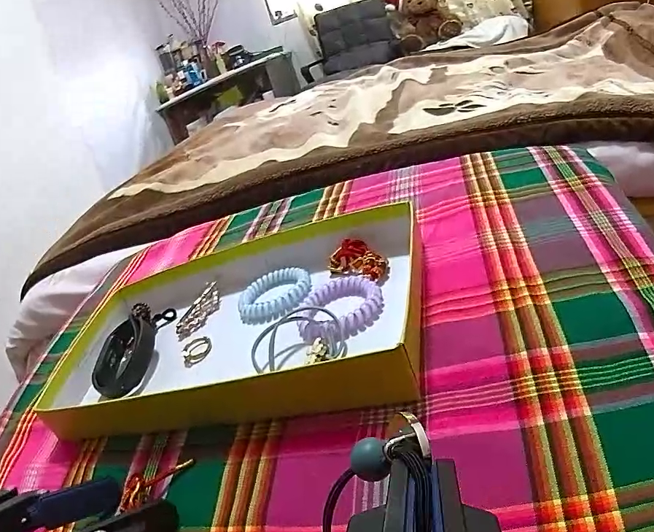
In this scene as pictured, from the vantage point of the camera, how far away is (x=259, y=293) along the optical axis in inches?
12.92

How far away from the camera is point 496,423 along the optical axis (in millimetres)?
166

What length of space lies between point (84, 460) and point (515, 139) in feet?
1.790

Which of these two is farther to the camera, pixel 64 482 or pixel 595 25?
pixel 595 25

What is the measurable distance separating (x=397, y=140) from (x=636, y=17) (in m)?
1.356

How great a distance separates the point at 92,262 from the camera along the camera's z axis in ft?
2.415

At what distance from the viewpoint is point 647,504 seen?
0.109m

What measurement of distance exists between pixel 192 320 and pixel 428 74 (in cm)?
125.7

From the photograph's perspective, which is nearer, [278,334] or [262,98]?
[278,334]

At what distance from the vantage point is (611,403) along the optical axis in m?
0.151

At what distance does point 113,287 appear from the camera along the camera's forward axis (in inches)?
19.47

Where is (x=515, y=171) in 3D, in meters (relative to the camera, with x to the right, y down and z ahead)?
(0.157, -0.087, 0.359)

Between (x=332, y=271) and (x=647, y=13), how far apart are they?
1708 mm

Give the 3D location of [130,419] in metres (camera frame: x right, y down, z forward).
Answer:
(-0.120, 0.082, 0.238)

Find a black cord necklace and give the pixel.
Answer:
[370, 460]

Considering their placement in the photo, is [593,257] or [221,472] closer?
[221,472]

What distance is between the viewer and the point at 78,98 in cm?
181.8

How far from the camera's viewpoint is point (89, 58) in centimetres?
189.5
